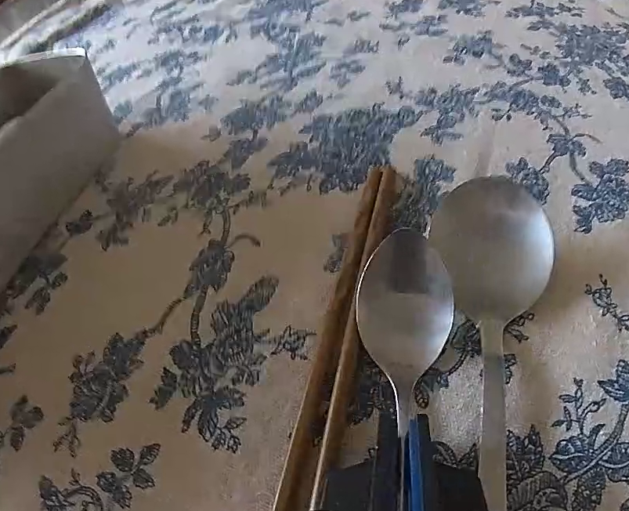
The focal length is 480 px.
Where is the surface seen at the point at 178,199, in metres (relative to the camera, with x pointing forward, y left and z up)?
(0.207, 0.060, 0.025)

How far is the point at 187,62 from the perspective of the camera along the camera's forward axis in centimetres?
30.2

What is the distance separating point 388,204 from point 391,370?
0.070 meters

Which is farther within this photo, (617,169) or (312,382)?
(617,169)

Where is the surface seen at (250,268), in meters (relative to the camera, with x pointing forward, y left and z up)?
(0.174, 0.023, -0.004)

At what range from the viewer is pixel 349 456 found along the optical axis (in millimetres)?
125

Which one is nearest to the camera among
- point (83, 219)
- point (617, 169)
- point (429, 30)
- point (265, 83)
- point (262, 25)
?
point (617, 169)

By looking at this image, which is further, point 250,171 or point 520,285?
point 250,171

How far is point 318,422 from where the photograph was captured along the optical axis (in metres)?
0.133

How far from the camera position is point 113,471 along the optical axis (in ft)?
0.430

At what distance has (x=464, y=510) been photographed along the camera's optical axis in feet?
0.258

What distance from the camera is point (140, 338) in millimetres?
162

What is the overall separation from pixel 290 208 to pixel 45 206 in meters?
0.122

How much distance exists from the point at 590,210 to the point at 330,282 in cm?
10.6

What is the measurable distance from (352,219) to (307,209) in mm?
19

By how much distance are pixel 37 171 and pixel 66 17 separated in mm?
432

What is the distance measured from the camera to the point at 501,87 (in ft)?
0.761

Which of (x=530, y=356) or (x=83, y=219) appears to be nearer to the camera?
(x=530, y=356)

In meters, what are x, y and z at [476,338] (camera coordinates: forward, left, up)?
(0.141, -0.050, -0.025)

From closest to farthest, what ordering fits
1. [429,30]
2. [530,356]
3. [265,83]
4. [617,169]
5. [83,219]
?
[530,356] → [617,169] → [83,219] → [265,83] → [429,30]

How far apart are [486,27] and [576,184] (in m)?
0.162

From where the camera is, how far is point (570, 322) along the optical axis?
138 millimetres

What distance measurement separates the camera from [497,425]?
0.122 m
